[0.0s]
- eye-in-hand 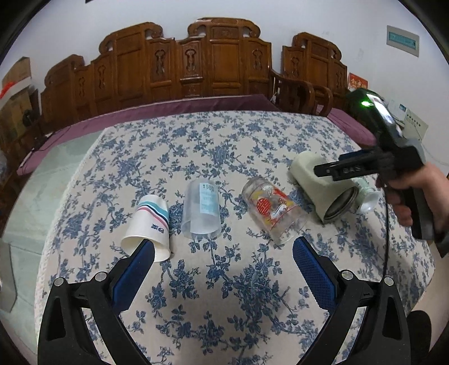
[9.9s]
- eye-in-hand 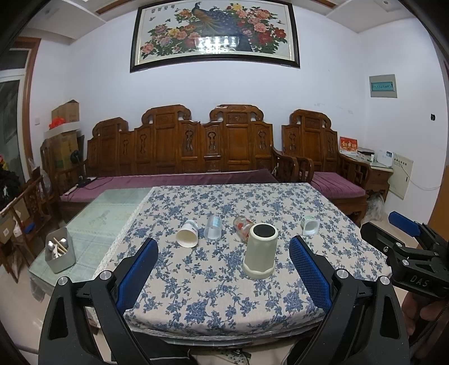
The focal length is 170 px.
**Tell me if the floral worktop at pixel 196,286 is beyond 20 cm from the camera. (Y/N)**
Y

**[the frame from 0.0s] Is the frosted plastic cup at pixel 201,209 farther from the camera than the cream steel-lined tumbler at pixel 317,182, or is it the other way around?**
It would be the cream steel-lined tumbler.

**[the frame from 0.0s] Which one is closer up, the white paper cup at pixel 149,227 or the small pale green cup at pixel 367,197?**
The white paper cup.

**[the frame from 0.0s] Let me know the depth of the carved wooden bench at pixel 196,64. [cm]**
It's about 97.0 cm away.

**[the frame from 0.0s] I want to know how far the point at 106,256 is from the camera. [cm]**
Approximately 22.1 cm.

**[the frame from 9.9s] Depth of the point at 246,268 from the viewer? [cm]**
About 41.8 cm.

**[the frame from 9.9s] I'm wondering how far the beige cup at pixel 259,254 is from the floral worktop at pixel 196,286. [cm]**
The distance is about 18.1 cm.

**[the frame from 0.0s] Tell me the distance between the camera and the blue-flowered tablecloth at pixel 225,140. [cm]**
Roughly 45.9 cm.

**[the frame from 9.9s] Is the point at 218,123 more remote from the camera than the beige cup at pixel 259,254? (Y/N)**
Y

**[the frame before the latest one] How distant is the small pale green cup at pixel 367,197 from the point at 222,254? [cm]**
roughly 31.5 cm

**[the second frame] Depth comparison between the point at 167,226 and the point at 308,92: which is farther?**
My answer is the point at 308,92.

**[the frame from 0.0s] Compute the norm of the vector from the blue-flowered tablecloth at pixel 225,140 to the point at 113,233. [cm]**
35.6 cm

